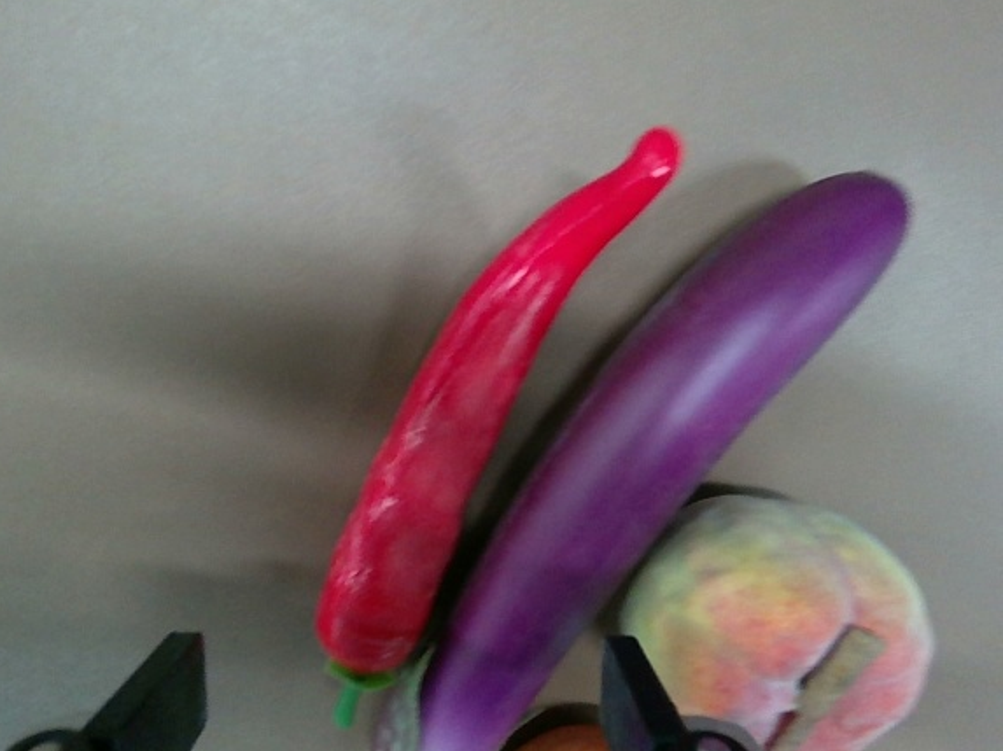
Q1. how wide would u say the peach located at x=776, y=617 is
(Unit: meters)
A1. 0.077 meters

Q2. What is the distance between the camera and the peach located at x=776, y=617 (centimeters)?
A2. 16.3 centimeters

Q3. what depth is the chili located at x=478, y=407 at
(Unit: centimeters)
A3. 17.2 centimeters

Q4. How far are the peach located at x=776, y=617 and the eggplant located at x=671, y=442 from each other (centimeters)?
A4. 4.9 centimeters

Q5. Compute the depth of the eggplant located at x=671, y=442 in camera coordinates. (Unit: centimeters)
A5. 16.5 centimeters

